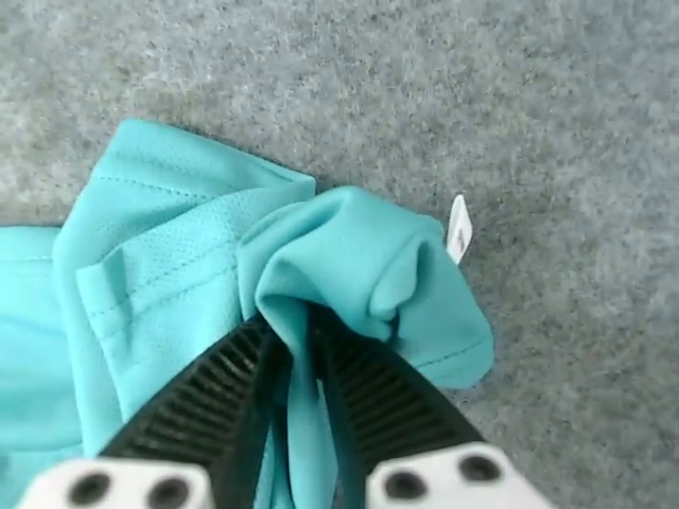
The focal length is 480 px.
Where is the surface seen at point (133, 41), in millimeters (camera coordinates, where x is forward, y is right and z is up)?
(142, -59, 60)

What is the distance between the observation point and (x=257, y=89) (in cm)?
13.9

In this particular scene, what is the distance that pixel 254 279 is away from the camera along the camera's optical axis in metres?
0.121

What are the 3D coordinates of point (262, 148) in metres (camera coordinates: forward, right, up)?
(0.141, -0.021, 0.029)

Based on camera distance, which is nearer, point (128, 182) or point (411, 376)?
point (411, 376)

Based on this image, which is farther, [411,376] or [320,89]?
[320,89]

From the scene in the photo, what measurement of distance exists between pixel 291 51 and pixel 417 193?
0.054 meters

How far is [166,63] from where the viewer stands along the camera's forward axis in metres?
0.141

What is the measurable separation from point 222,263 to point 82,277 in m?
0.039

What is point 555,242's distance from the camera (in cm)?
13.4

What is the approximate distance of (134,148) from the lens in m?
0.133

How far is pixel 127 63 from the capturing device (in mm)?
143

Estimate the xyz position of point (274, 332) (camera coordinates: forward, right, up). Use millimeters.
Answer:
(118, -15, -21)

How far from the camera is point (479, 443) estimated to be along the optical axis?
3.22 inches

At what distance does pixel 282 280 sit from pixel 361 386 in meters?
0.033

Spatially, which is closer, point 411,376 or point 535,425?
point 411,376

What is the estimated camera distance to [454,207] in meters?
0.136

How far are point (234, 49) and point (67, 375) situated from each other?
111 mm

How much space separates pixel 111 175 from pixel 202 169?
2.5 centimetres

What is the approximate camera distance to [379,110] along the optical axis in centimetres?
13.6

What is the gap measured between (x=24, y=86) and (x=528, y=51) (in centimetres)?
14.8
